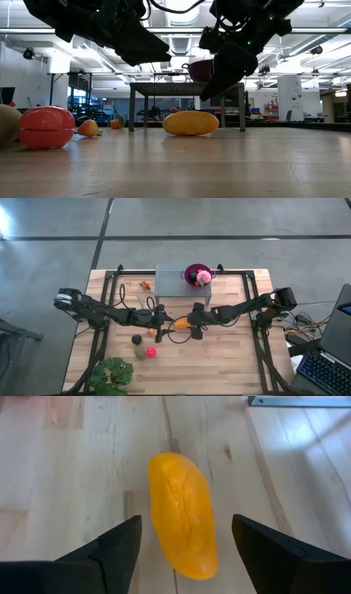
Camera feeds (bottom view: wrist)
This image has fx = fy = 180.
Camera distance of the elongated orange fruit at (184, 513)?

From the lens, the elongated orange fruit at (184, 513) is about 137 millimetres away.

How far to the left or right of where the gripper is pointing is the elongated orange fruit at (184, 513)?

The lateral move that lines the hand up with the elongated orange fruit at (184, 513) is 4 millimetres left.

